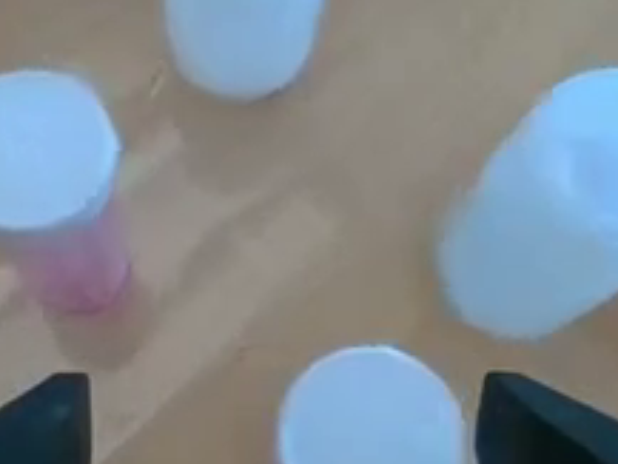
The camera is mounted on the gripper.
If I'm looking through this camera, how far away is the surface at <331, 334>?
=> 19.6 centimeters
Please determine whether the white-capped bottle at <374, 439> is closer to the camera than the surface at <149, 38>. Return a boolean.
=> true
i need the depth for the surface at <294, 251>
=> 20.1 centimeters
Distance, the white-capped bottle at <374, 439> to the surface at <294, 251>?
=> 7.5 centimeters
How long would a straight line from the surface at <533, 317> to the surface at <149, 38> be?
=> 10.5 centimeters
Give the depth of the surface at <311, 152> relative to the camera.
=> 20.8 centimeters
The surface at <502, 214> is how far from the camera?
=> 16.1 centimeters
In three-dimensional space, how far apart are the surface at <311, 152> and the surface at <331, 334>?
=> 4.2 centimeters
